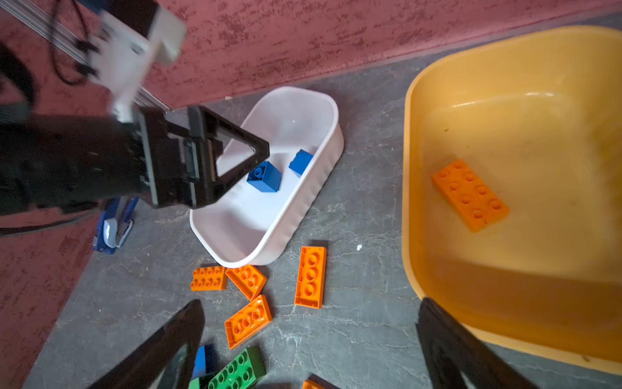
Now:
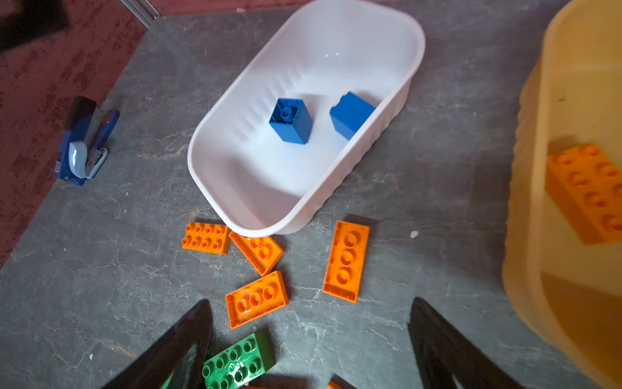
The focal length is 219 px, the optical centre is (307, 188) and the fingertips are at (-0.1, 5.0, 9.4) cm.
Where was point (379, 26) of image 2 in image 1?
[312, 102]
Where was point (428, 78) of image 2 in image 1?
[359, 128]
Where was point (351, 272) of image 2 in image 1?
[315, 285]
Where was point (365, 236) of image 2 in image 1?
[322, 254]
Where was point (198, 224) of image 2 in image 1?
[202, 268]
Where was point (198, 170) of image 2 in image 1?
[198, 224]
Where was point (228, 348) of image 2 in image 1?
[227, 364]
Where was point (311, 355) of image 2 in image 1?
[292, 361]
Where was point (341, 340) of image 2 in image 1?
[313, 343]
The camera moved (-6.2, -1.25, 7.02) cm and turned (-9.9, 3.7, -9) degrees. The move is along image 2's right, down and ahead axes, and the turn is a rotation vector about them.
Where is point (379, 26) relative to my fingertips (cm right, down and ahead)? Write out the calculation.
Same point in image 1: (312, 102)
Lens distortion: small
With the camera's turn undone = (312, 102) rotated by (9.9, -3.7, 9) degrees = (315, 56)
Disparity in x = 315 - 379 = -64 px
Pixels from centre = 315 - 307 = 8 px
Depth = (focal length * move right - pixels from centre * move ahead) / disparity = (219 * (-6.2) - 8 * 7.02) / (-64) = (-1357.8 - 56.16) / (-64) = -1413.96 / (-64) = 22.1 cm
Right of the camera ~ 7.4 cm
Down from the camera ~ -15.3 cm
Offset = (right, down, depth) - fingertips = (7.4, -15.3, 22.1) - (-0.1, 5.0, 9.4) = (7.5, -20.3, 12.7) cm
Would closing now pinch that exact spot? no
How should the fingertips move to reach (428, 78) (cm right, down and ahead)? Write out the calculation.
Same point in image 1: (359, 128)
Lens distortion: small
With the camera's turn undone = (359, 128) rotated by (9.9, -3.7, 9) degrees = (359, 95)
Disparity in x = 359 - 428 = -69 px
Pixels from centre = 359 - 307 = 52 px
Depth = (focal length * move right - pixels from centre * move ahead) / disparity = (219 * (-6.2) - 52 * 7.02) / (-69) = (-1357.8 - 365.04) / (-69) = -1722.84 / (-69) = 25.0 cm
Right of the camera ~ 13.9 cm
Down from the camera ~ -11.7 cm
Offset = (right, down, depth) - fingertips = (13.9, -11.7, 25.0) - (-0.1, 5.0, 9.4) = (14.0, -16.7, 15.6) cm
Would closing now pinch that exact spot? no
